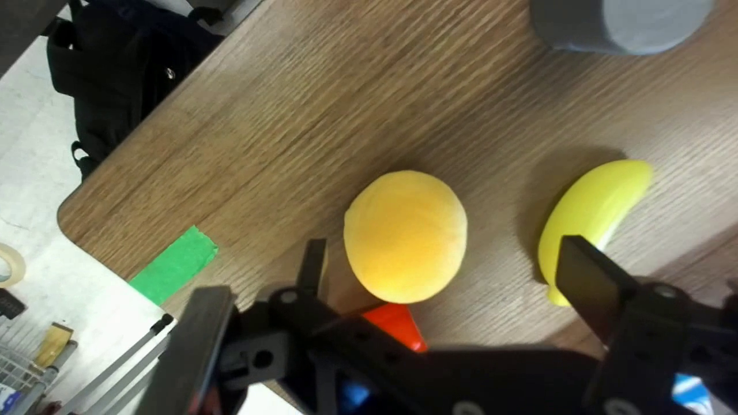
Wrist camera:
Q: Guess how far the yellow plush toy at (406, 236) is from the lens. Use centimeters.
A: about 20.5 centimeters
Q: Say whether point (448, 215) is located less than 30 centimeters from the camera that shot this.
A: yes
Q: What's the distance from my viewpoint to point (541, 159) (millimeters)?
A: about 248 millimeters
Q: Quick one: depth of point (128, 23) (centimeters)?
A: about 63.5 centimeters
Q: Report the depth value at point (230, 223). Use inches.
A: about 9.9 inches
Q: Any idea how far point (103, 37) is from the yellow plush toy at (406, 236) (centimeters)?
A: about 65.8 centimeters
